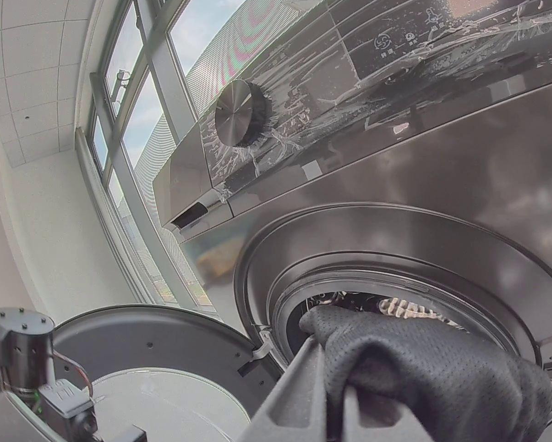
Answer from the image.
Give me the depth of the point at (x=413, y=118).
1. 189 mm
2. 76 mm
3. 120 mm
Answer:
3. 120 mm
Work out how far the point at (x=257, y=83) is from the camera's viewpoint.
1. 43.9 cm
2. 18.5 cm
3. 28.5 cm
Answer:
2. 18.5 cm
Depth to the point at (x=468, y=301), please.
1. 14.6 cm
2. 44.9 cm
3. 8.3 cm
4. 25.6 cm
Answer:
1. 14.6 cm
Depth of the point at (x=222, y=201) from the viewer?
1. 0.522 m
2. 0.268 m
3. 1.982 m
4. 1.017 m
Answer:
2. 0.268 m
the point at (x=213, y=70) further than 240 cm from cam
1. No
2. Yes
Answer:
1. No
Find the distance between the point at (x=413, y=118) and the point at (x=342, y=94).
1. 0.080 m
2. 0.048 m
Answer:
2. 0.048 m
